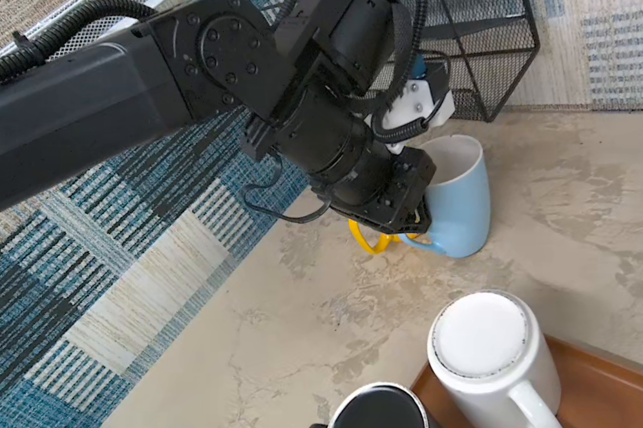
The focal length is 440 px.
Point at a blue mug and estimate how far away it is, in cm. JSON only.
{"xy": [459, 199], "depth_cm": 42.8}
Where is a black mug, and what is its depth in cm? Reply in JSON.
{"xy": [381, 423], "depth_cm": 30.1}
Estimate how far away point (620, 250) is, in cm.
39.8
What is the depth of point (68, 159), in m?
0.230
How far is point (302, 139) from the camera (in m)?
0.304
